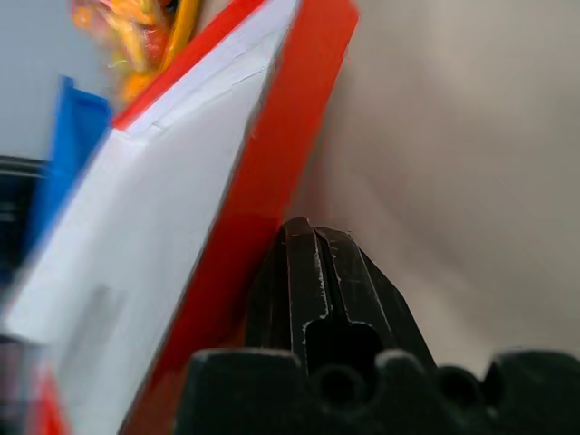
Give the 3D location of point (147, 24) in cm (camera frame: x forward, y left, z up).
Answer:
(27.4, 10.8, 14.9)

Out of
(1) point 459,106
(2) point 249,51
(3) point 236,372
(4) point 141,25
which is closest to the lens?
(3) point 236,372

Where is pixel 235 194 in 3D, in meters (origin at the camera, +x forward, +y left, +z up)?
(0.071, 0.010, 0.004)

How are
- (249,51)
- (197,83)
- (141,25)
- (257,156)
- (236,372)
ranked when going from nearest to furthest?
1. (236,372)
2. (257,156)
3. (249,51)
4. (197,83)
5. (141,25)

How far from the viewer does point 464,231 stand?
0.092 meters

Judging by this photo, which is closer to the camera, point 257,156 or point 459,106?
point 257,156

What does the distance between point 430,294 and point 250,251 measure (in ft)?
0.170

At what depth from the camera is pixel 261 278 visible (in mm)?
69

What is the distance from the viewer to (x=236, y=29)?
13.0 cm

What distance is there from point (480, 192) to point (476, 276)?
0.070 feet

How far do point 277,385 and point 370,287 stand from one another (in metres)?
0.028

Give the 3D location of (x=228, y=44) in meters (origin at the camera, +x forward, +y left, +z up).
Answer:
(0.137, 0.022, 0.066)

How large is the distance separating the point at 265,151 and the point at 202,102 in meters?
0.110

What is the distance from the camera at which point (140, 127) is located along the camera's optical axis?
226 mm

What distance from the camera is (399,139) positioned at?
10.5 cm

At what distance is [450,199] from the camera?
0.095 metres

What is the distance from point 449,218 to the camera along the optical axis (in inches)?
3.73

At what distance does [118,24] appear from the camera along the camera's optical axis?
288 millimetres

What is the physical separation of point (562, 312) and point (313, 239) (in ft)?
0.185

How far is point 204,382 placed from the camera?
0.052m

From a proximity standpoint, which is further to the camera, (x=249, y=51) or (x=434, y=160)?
(x=249, y=51)

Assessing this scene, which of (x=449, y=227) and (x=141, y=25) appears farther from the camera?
(x=141, y=25)

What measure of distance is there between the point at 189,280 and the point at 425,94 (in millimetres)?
81
